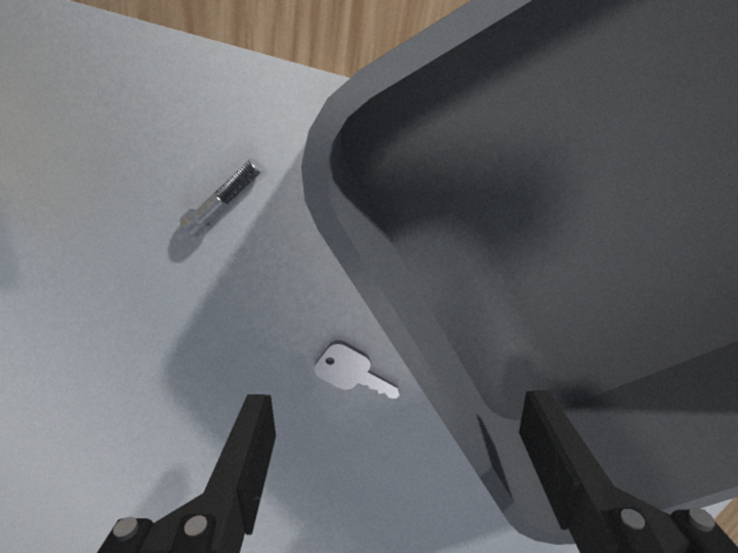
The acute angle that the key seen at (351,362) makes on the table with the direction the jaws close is 35 degrees.
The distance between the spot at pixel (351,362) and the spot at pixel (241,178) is 8.7 centimetres.
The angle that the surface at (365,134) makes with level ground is 0 degrees.
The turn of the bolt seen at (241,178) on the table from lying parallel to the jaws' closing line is 40 degrees.
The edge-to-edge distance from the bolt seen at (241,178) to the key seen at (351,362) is 6.7 centimetres.
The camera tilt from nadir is 26 degrees.
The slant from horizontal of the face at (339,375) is 0 degrees.
